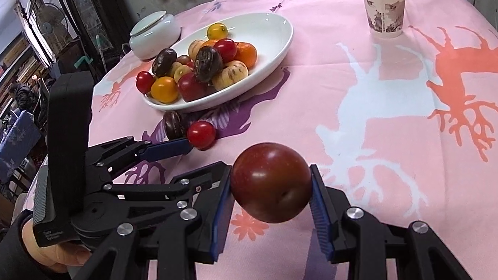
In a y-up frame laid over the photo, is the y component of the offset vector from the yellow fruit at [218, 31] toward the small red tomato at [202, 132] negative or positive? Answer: Negative.
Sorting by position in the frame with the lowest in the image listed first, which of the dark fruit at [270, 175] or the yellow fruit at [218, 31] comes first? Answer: The dark fruit.
